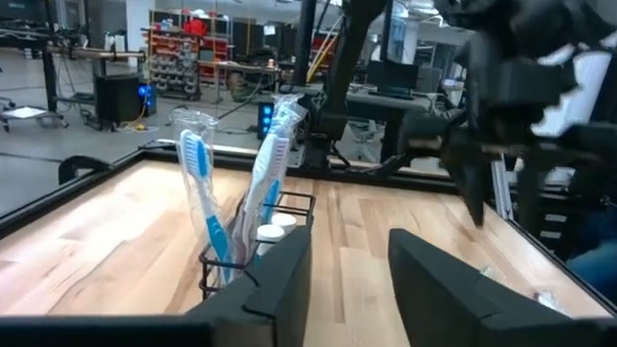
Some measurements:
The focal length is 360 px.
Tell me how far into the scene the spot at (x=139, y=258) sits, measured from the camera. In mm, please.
438 millimetres
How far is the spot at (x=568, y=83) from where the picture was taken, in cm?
28.9 centimetres
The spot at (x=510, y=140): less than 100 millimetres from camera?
No
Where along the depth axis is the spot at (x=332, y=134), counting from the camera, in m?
0.753 metres
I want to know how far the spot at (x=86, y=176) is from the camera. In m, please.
0.614 metres
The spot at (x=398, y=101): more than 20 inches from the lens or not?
Yes
